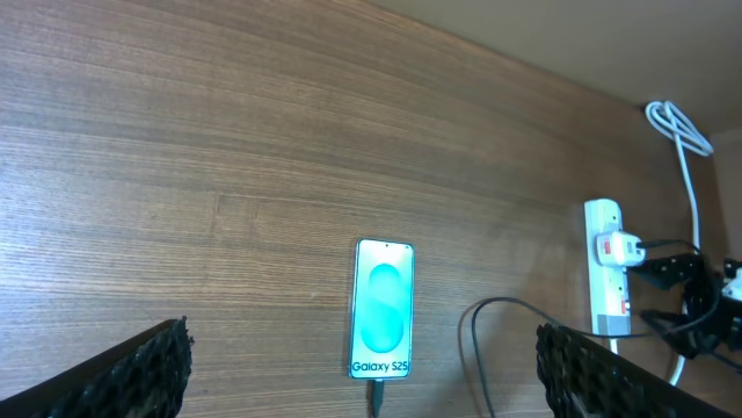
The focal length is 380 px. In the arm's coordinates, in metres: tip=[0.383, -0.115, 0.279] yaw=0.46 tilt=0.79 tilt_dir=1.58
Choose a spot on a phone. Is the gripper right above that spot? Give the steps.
Phone: pixel (382, 308)
Where the gripper would land: (244, 311)
Gap right in the picture ≈ 0.141 m
Gap up in the picture ≈ 0.004 m
Picture right, in the arm's axes = (cos(yaw), sin(yaw)) = (cos(0.46), sin(0.46)) = (0.896, 0.444)
Picture up, in the arm's axes = (-sin(yaw), cos(yaw)) = (-0.444, 0.896)
Move = gap right × picture right + gap up × picture up = 0.141 × (0.896, 0.444) + 0.004 × (-0.444, 0.896) = (0.125, 0.066) m
Target = tip + move = (0.383, -0.115) + (0.125, 0.066) = (0.508, -0.049) m
Length of the move = √(0.125² + 0.066²) = 0.141 m
Lined up (within 0.02 m)? 0.141 ≥ 0.02, so no
